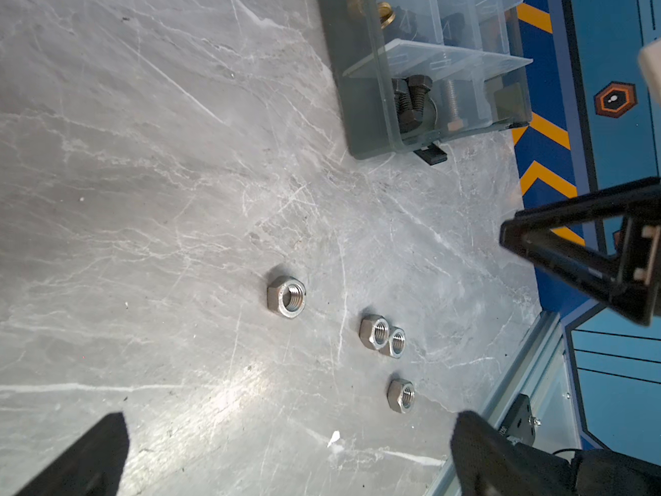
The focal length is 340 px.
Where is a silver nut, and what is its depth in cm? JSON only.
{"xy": [285, 291], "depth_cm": 22.5}
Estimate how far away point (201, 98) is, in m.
0.200
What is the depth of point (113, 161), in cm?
16.9
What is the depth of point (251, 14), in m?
0.226
